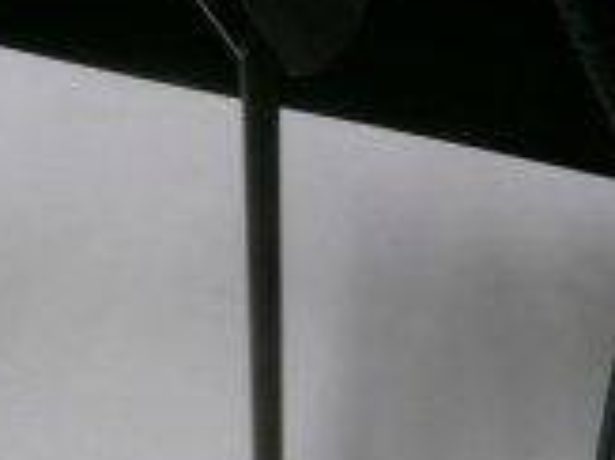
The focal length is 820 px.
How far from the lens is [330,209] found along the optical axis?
0.42 metres

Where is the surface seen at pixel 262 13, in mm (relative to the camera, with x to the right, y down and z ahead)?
(-7, -31, 120)

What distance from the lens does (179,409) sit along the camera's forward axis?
0.27 meters

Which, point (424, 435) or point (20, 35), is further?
point (20, 35)

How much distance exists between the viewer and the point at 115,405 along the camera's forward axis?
0.869 ft

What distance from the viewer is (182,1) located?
1.01m

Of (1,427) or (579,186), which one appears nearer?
(1,427)

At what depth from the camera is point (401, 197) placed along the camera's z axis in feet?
1.48

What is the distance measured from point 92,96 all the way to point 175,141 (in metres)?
0.08

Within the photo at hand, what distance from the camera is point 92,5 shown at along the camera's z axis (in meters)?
1.06

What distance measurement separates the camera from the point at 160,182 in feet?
1.37

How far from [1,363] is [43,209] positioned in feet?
0.39

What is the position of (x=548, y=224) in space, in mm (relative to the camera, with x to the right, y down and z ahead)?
(121, -2, 453)

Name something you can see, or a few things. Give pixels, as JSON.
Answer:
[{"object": "pen", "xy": [265, 314]}]

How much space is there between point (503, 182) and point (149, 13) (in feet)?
2.20

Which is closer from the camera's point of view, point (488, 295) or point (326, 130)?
point (488, 295)

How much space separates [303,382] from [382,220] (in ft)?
0.47

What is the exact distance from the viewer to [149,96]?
522mm
